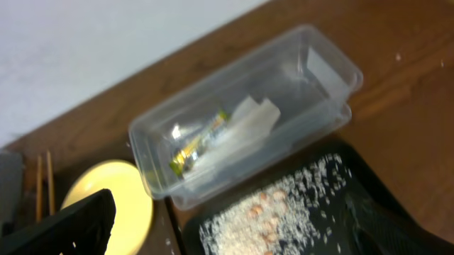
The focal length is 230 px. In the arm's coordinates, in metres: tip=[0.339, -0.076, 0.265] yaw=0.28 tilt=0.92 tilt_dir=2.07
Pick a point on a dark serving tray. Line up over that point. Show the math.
Dark serving tray: pixel (364, 185)
Going straight down, the gripper lands at: (277, 232)
Offset right in the picture ≈ 0.127 m
Offset up in the picture ≈ 0.060 m
Picture right, in the arm's axes = (cos(yaw), sin(yaw)) = (cos(0.28), sin(0.28)) = (0.961, 0.276)
Picture up, in the arm's axes = (-sin(yaw), cos(yaw)) = (-0.276, 0.961)
Move = offset right * picture right + offset up * picture up = 0.127 * (0.961, 0.276) + 0.060 * (-0.276, 0.961) = (0.105, 0.093) m
Goal = tip + move = (0.339, -0.076) + (0.105, 0.093) = (0.444, 0.017) m
Length of the move = sqrt(0.105^2 + 0.093^2) = 0.140 m
Already lined up (within 0.02 m)? 0.140 >= 0.02, so no
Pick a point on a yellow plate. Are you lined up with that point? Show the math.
Yellow plate: pixel (114, 174)
Going straight down, the gripper lands at: (277, 232)
Offset right in the picture ≈ -0.293 m
Offset up in the picture ≈ 0.099 m
Picture right, in the arm's axes = (cos(yaw), sin(yaw)) = (cos(0.28), sin(0.28)) = (0.961, 0.276)
Picture up, in the arm's axes = (-sin(yaw), cos(yaw)) = (-0.276, 0.961)
Move = offset right * picture right + offset up * picture up = -0.293 * (0.961, 0.276) + 0.099 * (-0.276, 0.961) = (-0.309, 0.014) m
Goal = tip + move = (0.339, -0.076) + (-0.309, 0.014) = (0.030, -0.062) m
Length of the move = sqrt((-0.309)^2 + 0.014^2) = 0.309 m
Lined up (within 0.02 m)? 0.309 >= 0.02, so no
